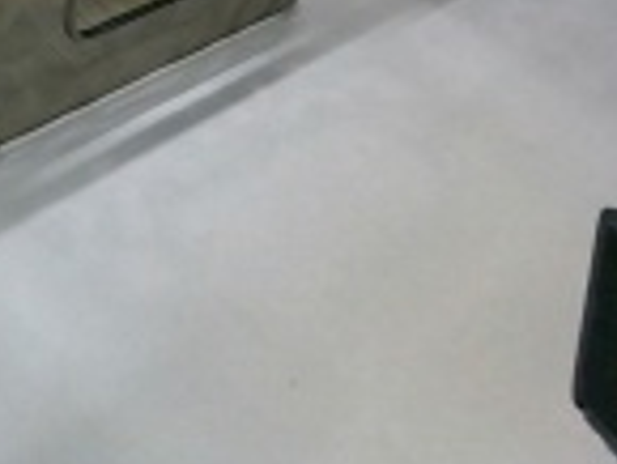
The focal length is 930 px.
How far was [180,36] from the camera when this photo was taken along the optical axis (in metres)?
0.289

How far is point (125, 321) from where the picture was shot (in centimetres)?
23.2

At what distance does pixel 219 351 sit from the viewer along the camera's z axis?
23.5 centimetres

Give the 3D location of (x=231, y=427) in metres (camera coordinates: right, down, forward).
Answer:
(-0.019, 0.047, 0.222)

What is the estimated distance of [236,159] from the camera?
281mm

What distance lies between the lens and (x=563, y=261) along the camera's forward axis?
29.1 centimetres

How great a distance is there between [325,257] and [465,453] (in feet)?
0.211

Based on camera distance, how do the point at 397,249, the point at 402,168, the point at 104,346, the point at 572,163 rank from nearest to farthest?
the point at 104,346 < the point at 397,249 < the point at 402,168 < the point at 572,163

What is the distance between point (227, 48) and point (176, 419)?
14.2cm

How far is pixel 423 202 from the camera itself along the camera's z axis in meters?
0.292

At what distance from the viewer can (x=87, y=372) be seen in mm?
220

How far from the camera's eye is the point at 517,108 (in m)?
0.335

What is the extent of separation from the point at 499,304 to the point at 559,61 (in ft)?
0.419

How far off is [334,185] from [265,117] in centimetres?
3.3

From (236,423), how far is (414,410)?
1.85 inches

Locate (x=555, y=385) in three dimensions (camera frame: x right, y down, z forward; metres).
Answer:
(0.064, 0.040, 0.260)

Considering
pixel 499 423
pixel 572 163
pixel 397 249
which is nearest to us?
pixel 499 423

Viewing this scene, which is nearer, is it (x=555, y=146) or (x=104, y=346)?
(x=104, y=346)

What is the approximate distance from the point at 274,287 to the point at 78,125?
0.078 meters

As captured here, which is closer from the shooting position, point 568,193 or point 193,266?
point 193,266

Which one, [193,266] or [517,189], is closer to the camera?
[193,266]

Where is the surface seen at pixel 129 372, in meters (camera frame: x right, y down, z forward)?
(-0.044, 0.034, 0.223)

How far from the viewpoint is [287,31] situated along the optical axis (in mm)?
328
